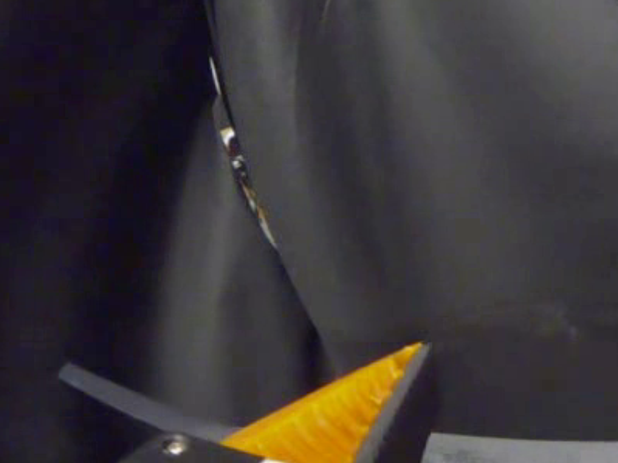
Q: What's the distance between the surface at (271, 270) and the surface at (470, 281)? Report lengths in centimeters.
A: Somewhere around 18.0 centimeters.
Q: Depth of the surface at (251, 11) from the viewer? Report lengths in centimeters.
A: That's 33.4 centimeters.
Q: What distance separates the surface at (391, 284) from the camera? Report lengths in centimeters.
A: I'd say 46.1 centimeters.
